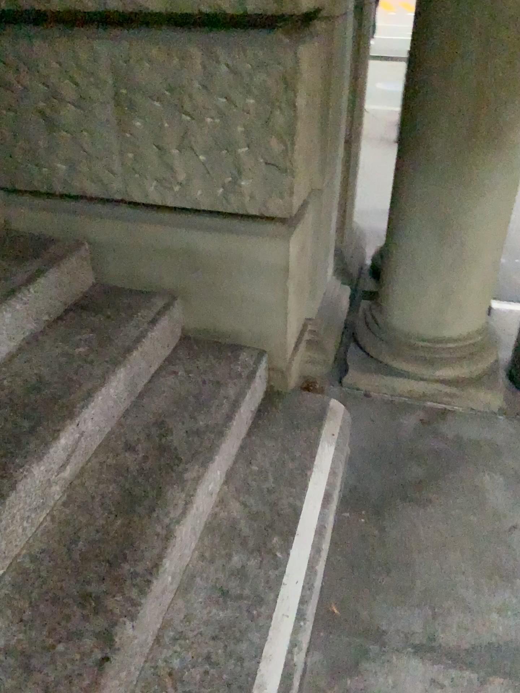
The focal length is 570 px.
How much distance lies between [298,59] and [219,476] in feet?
3.82

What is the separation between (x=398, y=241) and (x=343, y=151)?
0.67m

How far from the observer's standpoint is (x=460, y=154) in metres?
1.78

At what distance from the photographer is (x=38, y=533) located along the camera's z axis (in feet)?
4.17

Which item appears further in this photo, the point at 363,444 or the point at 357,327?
the point at 357,327

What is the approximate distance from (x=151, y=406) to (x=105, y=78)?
927 mm

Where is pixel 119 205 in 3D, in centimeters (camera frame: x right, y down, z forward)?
(-45, -43, 185)

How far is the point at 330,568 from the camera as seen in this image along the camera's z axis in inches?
61.5

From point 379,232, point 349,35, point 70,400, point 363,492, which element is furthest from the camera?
point 379,232

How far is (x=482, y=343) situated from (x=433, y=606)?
3.36 feet

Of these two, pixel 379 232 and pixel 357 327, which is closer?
pixel 357 327

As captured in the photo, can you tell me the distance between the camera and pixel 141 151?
1678 mm

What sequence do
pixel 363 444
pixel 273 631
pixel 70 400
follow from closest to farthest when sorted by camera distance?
pixel 273 631 < pixel 70 400 < pixel 363 444

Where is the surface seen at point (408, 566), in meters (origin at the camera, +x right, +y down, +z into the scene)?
(0.41, 0.62, 1.58)

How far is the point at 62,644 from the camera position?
3.55 ft

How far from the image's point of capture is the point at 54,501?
53.0 inches

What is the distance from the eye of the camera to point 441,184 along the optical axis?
1.85 m

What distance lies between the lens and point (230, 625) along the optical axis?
4.19 feet

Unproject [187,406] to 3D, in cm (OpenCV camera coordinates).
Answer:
(-21, 20, 167)

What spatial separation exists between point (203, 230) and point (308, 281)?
52cm

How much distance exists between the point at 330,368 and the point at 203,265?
78 cm

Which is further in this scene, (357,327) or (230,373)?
(357,327)

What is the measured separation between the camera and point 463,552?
5.28 feet
